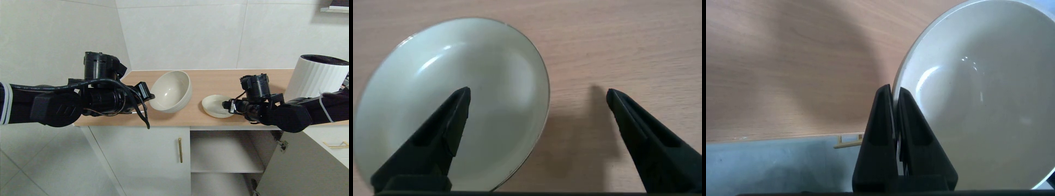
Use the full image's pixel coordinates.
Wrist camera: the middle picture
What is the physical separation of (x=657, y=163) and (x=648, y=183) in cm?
1.3

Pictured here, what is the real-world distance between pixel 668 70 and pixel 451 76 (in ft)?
0.67

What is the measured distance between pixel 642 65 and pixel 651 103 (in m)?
0.04

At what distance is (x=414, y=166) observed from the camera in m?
0.06

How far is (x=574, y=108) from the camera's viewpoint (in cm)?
15.6

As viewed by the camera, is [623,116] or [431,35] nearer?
[623,116]

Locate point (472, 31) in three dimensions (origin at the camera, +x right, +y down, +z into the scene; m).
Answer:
(-0.053, -0.066, 0.174)

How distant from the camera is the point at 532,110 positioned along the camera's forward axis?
155mm

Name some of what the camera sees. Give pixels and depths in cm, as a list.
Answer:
- dish (495, 103): 16.6 cm

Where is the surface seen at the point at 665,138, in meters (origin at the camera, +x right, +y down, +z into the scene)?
(0.063, 0.018, 0.080)

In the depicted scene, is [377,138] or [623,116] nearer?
[623,116]

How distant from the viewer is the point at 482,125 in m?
0.16

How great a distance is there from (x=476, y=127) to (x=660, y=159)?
0.433 ft

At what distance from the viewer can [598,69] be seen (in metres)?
0.17

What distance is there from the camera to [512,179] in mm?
136

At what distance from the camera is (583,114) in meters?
0.15

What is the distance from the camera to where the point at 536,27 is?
0.660 feet

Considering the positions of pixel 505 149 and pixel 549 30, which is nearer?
pixel 505 149
